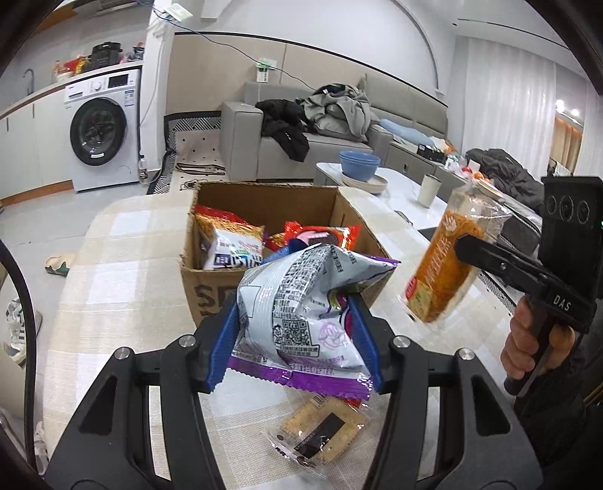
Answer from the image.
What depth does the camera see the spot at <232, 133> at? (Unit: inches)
Roughly 62.3 inches from the viewpoint.

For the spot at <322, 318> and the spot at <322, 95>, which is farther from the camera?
My answer is the spot at <322, 95>.

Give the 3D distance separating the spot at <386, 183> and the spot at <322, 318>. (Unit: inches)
Straight line: 45.6 inches.

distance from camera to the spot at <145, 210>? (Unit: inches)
Close to 19.3 inches.

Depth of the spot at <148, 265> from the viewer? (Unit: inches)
Depth: 13.9 inches.

